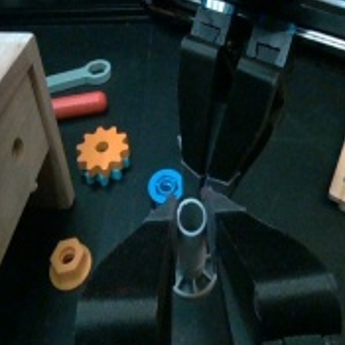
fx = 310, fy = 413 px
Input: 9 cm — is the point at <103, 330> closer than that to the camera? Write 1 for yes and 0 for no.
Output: 1
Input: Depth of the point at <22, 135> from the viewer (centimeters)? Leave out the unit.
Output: 21.5
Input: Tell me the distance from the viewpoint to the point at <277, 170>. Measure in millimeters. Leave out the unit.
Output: 311
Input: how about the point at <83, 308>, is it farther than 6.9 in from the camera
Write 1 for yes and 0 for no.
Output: 0
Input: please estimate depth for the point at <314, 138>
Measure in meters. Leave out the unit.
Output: 0.337
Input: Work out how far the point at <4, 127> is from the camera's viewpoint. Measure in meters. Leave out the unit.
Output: 0.194
